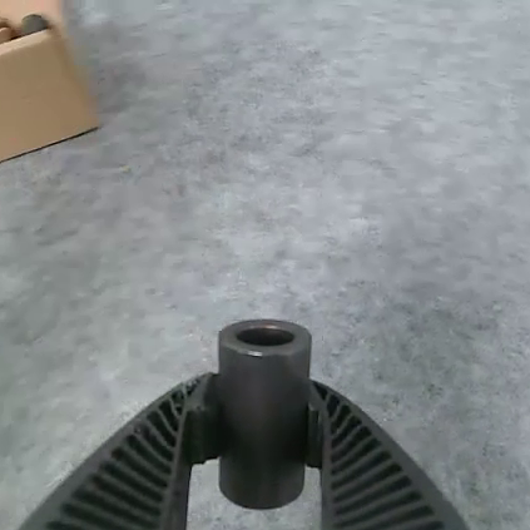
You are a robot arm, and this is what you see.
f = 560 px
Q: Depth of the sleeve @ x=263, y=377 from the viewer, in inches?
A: Its depth is about 5 inches.
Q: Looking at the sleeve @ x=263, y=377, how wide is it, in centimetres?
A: 2 centimetres, roughly.
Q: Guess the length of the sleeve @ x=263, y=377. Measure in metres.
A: About 0.04 metres, I think.
